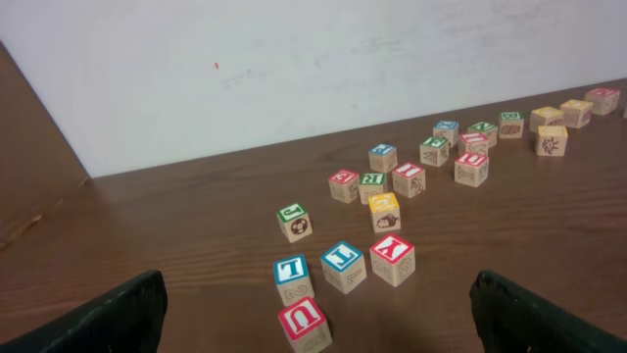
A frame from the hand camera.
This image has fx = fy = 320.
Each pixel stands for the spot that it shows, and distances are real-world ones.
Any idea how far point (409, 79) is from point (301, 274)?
The actual distance between point (409, 79) and point (301, 274) is close to 431 mm.

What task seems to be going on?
A gripper seems to be arranging or picking up letter blocks on a wooden surface.

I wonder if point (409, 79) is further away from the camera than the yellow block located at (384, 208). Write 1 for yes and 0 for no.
1

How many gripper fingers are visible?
Two

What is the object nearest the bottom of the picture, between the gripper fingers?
A red-topped letter block

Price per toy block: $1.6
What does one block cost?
$1.6

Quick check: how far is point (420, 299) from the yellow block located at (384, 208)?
A string stretched from point (420, 299) to the yellow block located at (384, 208) would measure 102 mm.

